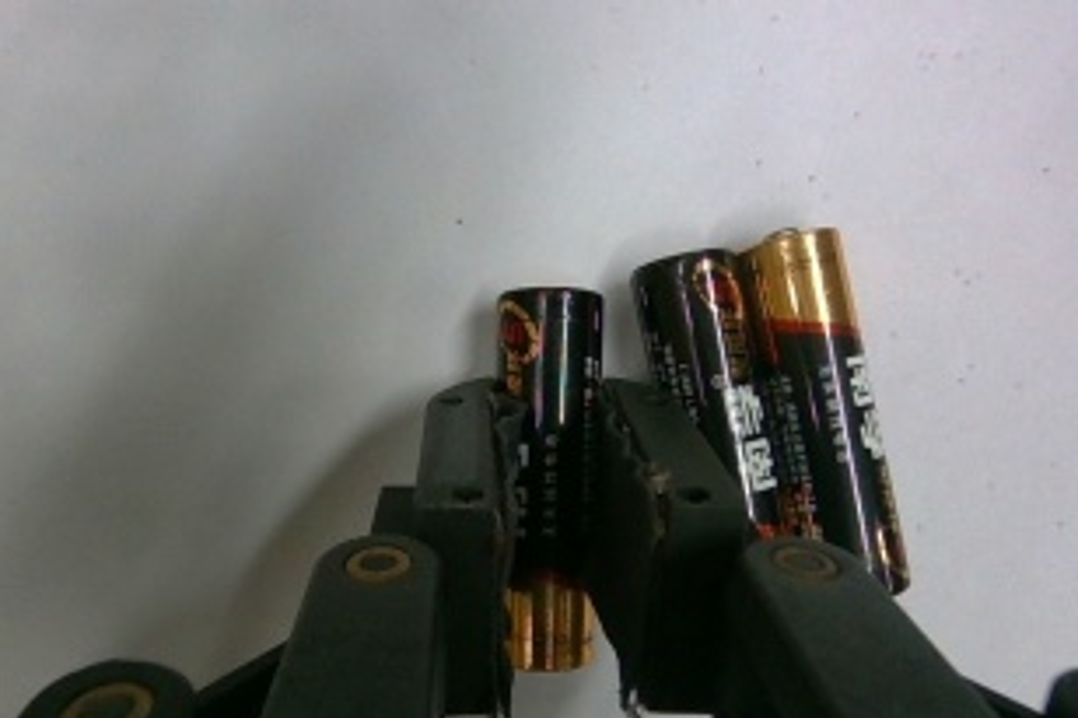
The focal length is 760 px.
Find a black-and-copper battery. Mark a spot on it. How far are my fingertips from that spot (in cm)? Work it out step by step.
Where the fingertips would meet: pixel (545, 464), depth ~ 11.2 cm
Black-and-copper battery: pixel (551, 320), depth ~ 8.9 cm
Forward = object depth - fingertip depth = 8.9 - 11.2 = -2.3 cm
Right of the fingertips ~ -0.2 cm
Down from the fingertips ~ -1.8 cm
Total distance = sqrt(forward**2 + right**2 + down**2) = sqrt((-2.3)**2 + (-0.2)**2 + (-1.8)**2) = 2.9 cm
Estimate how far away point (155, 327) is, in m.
0.108
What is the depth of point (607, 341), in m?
0.109
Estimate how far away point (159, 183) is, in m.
0.108
